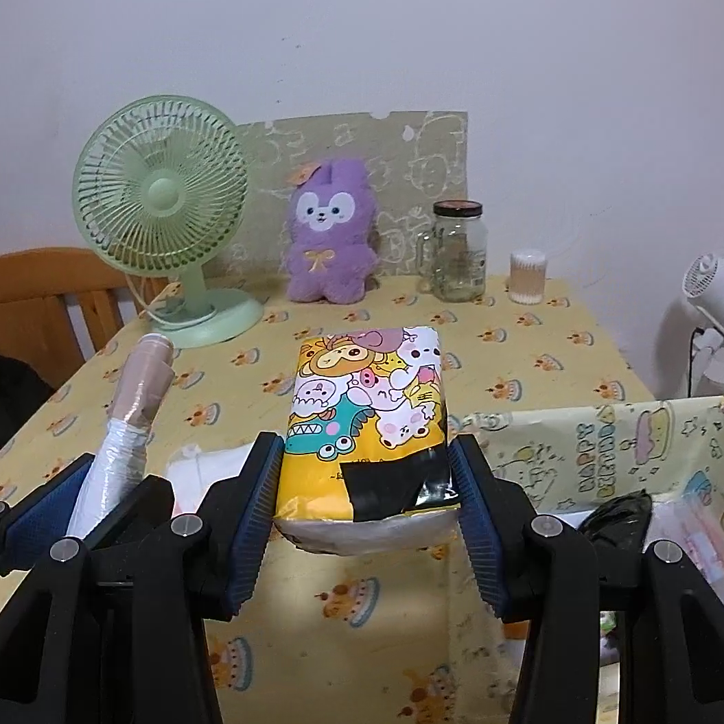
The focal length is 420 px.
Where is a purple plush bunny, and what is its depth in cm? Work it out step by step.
Position in the image: (329, 237)
Edge pixels: (288, 231), (373, 231)
Span in pixels = 373 - 288 = 85 px
Actual span: about 12.9 cm
Depth = focal length * actual span / span in pixels = 420 * 12.9 / 85 = 63.7 cm
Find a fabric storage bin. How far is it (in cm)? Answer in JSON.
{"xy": [706, 463], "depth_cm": 21.0}
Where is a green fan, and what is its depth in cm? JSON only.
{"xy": [164, 216], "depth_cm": 41.3}
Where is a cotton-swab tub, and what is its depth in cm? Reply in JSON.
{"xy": [528, 274], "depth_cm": 57.8}
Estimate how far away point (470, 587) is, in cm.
14.0
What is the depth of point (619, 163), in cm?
59.3
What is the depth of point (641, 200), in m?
0.616
